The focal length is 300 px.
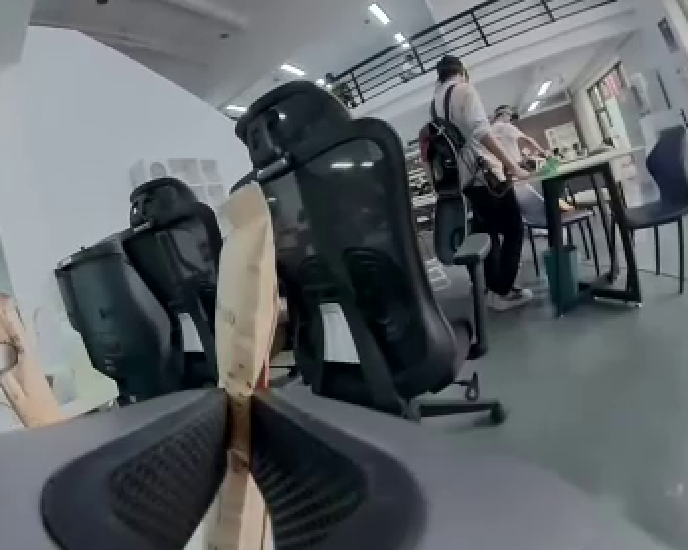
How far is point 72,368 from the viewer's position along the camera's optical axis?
2.377 ft

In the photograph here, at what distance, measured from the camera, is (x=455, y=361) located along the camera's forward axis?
0.73 metres

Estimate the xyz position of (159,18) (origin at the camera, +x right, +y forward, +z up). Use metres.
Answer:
(-3.049, 3.598, 4.806)

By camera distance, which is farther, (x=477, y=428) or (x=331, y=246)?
(x=477, y=428)

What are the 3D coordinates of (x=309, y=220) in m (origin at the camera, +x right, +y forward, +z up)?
(-0.080, 0.717, 0.131)

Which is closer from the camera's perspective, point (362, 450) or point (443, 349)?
point (362, 450)

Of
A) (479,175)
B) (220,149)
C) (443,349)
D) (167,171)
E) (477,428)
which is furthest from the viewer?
(220,149)

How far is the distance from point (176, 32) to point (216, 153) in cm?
387.2

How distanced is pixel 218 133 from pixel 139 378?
314.8 cm

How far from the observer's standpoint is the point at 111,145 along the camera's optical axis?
6.436ft

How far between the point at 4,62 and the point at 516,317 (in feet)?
11.14

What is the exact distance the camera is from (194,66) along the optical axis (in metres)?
5.13

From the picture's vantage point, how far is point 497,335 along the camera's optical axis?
1.66 meters

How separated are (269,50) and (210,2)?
1542 millimetres

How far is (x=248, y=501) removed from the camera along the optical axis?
0.11 m

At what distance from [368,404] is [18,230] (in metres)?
1.81

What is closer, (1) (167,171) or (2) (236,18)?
(1) (167,171)

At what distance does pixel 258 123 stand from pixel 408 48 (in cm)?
579.4

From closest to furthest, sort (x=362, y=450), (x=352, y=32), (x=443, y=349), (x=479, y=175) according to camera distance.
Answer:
(x=362, y=450)
(x=443, y=349)
(x=479, y=175)
(x=352, y=32)

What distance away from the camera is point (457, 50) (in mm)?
4295

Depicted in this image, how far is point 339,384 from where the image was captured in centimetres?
79.5

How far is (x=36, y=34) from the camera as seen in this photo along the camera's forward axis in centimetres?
128.9

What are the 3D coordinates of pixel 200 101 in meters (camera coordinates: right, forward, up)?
(-1.704, 3.100, 2.229)
